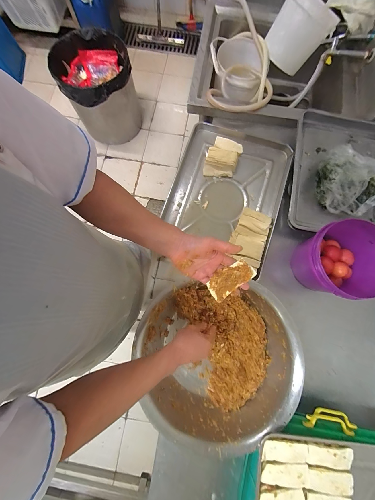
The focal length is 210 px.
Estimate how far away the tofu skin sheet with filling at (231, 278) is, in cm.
46.3
